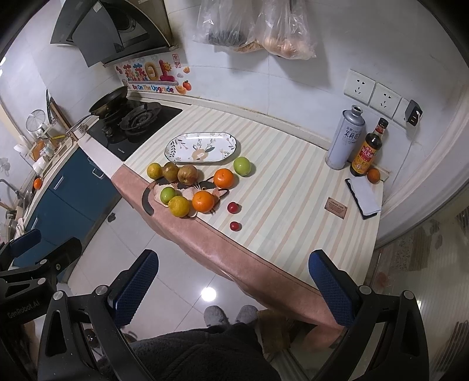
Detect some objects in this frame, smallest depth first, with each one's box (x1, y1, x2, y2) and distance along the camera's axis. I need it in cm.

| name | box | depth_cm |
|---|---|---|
| silver metal canister | [325, 105, 365, 170] | 41.7 |
| red cherry | [230, 221, 241, 231] | 49.3 |
| yellow fruit | [168, 196, 190, 217] | 49.6 |
| soy sauce bottle | [350, 118, 388, 176] | 49.8 |
| orange fruit | [192, 190, 215, 213] | 50.6 |
| orange fruit | [367, 168, 380, 184] | 50.7 |
| red cherry | [227, 202, 239, 214] | 51.7 |
| green fruit | [160, 187, 176, 205] | 53.3 |
| orange fruit | [213, 168, 234, 188] | 54.3 |
| green fruit | [233, 157, 251, 176] | 56.1 |
| yellow fruit | [147, 163, 162, 180] | 58.9 |
| white floral tray | [165, 132, 237, 163] | 67.0 |
| black frying pan | [89, 86, 128, 117] | 79.0 |
| black gas stove | [87, 100, 182, 161] | 82.8 |

